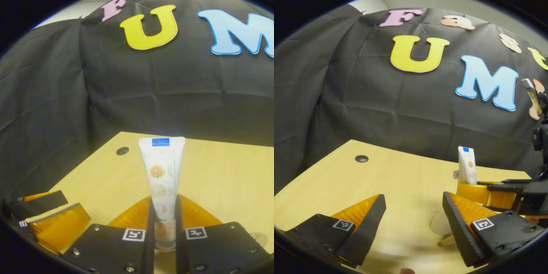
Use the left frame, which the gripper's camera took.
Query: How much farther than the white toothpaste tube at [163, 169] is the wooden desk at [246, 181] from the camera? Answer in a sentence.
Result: How much farther the wooden desk at [246, 181] is than the white toothpaste tube at [163, 169] from the camera: 11 centimeters.
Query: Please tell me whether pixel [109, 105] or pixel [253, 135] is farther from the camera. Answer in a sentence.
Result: Depth comparison of pixel [109, 105] and pixel [253, 135]: the farther is pixel [109, 105].
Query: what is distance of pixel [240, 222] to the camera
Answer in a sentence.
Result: From the viewpoint of this photo, pixel [240, 222] is 12 centimeters away.
